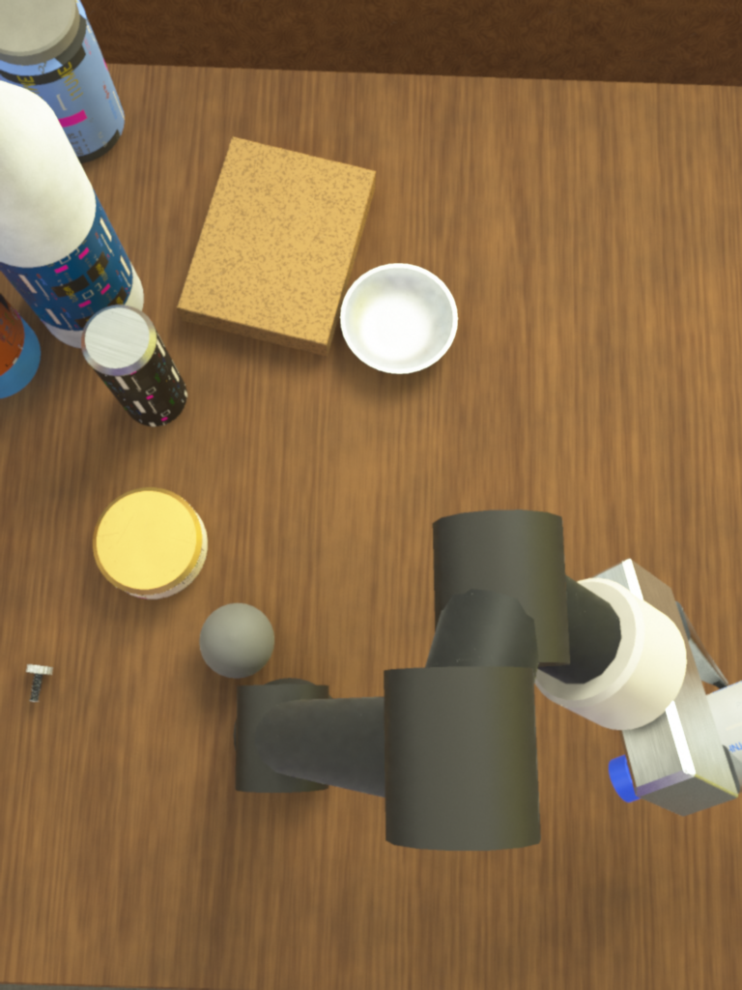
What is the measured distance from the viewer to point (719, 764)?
51.8 centimetres

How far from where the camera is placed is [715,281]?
0.84m

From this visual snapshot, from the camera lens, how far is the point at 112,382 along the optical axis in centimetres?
69.3

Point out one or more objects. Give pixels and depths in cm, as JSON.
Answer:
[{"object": "bolt", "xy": [38, 679], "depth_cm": 74.5}, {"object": "ball", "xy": [237, 640], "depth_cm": 71.0}]

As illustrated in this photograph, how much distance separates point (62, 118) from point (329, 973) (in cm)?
69.8

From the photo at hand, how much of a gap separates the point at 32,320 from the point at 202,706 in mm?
357

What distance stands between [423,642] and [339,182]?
393 millimetres

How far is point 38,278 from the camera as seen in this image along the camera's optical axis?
684mm

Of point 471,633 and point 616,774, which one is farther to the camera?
point 616,774

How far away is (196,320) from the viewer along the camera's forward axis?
0.81 meters

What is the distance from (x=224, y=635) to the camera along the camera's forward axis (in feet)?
2.33

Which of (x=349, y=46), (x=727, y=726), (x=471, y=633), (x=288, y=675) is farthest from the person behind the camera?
(x=349, y=46)

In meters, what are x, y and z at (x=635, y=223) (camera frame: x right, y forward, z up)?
(0.232, 0.849, 0.238)

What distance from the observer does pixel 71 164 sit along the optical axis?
0.62 meters

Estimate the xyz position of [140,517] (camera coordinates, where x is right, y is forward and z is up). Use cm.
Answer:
(-17.9, 75.1, -1.8)

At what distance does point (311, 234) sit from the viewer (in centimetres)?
81.3

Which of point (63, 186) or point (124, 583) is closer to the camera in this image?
point (63, 186)

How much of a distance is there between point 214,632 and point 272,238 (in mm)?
333
